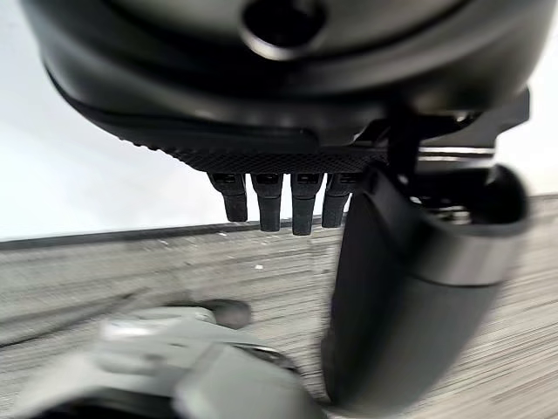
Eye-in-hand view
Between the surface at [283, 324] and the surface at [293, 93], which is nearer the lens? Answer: The surface at [293, 93].
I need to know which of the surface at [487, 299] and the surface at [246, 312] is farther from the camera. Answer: The surface at [246, 312].
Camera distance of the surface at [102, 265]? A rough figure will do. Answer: 0.50 m.
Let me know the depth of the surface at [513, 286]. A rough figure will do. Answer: 0.84 m.
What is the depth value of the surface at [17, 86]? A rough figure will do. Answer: 0.29 m.
